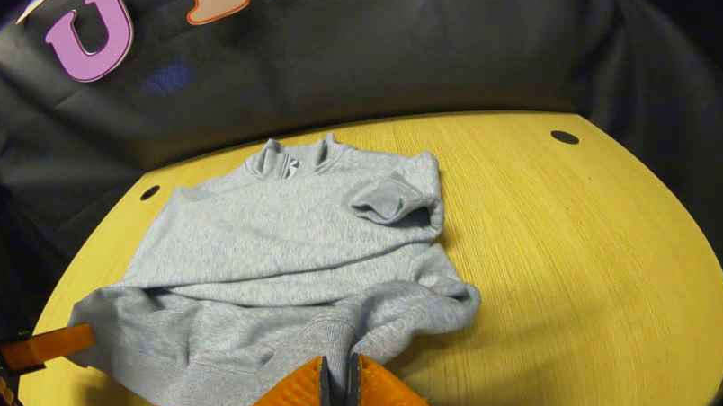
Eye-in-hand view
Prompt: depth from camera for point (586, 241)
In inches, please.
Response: Around 9.3 inches.

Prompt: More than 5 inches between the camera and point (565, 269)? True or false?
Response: True.

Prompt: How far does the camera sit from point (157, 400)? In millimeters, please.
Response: Point (157, 400) sits about 134 millimeters away.

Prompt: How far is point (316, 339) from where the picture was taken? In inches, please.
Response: Around 5.4 inches.

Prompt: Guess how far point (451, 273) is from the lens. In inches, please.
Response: 8.6 inches.

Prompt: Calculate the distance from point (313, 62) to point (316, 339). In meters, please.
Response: ~0.496 meters

